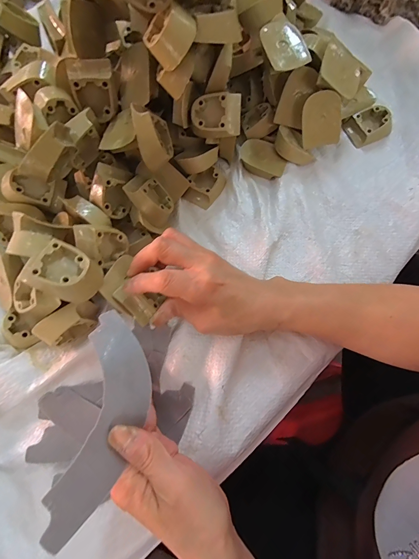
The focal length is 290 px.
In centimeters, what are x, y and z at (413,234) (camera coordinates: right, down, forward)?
(23.2, -5.1, 33.1)

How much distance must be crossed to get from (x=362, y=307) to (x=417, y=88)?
33.6 centimetres

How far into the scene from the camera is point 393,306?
251 mm

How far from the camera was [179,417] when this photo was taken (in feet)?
0.866

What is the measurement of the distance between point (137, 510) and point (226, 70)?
1.195ft

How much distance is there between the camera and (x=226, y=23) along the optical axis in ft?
0.775

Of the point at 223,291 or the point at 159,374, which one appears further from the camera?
the point at 159,374

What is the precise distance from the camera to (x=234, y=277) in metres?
0.246

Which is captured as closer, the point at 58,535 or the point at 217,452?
the point at 58,535

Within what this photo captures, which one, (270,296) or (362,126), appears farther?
(362,126)

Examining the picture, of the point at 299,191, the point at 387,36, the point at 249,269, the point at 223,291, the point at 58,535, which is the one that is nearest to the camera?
the point at 58,535

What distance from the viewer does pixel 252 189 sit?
0.351 meters

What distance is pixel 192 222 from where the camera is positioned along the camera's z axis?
338 mm

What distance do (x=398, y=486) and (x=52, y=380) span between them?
1.058 ft

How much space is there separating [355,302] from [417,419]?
18.7 cm

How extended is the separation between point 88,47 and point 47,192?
0.139 metres

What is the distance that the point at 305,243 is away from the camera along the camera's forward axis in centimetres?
32.3

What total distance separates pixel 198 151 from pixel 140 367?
0.864 feet

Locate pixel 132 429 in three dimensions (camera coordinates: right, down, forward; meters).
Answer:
(-0.048, 0.094, 0.182)

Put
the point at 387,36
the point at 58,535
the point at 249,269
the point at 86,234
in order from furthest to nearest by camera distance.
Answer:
1. the point at 387,36
2. the point at 249,269
3. the point at 86,234
4. the point at 58,535

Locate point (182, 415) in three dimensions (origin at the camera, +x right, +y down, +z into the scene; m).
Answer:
(-0.024, 0.123, 0.264)

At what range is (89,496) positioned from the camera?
0.540ft

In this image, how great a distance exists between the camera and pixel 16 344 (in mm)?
274
